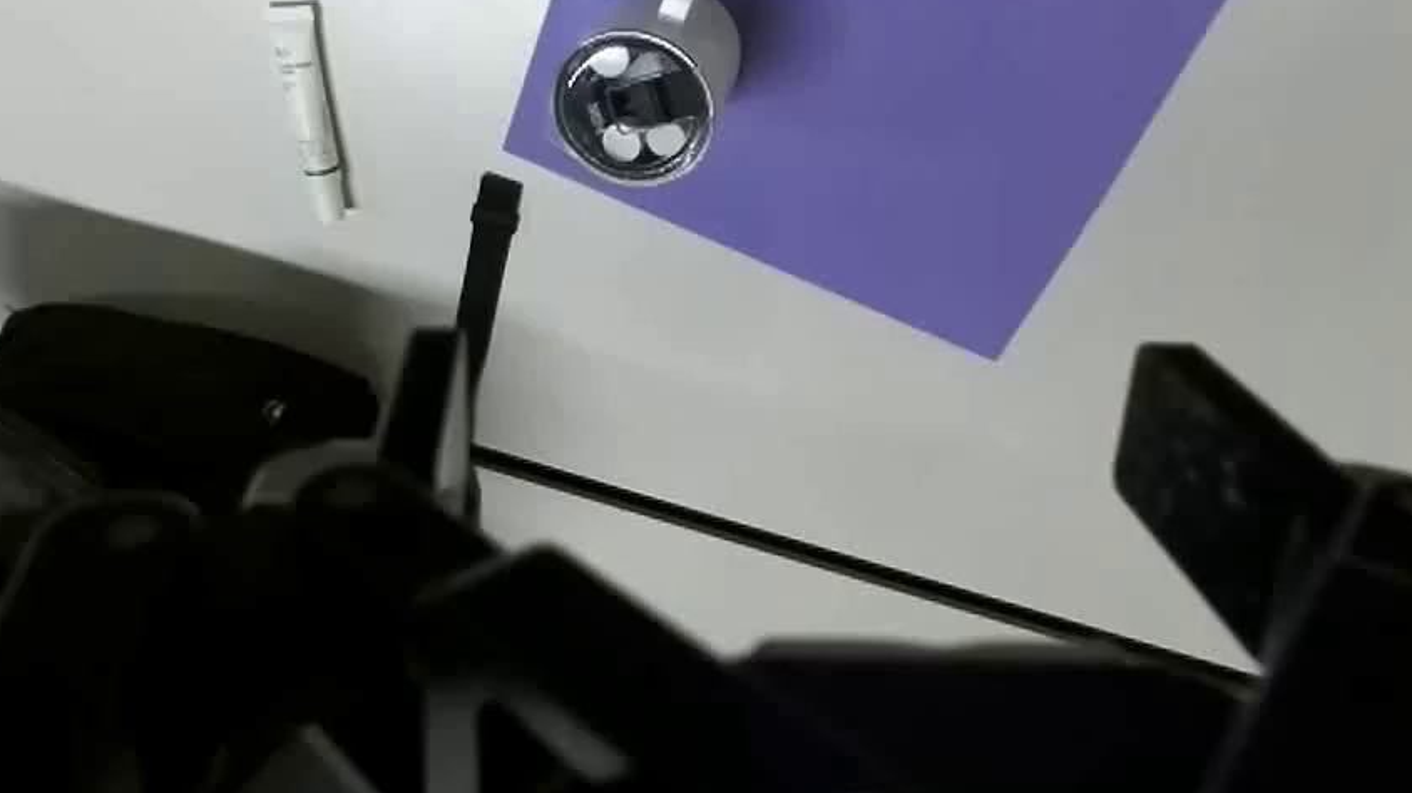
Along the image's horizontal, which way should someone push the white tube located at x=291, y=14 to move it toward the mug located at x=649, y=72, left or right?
Right.

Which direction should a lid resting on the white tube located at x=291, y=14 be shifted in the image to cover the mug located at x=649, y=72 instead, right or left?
Right.

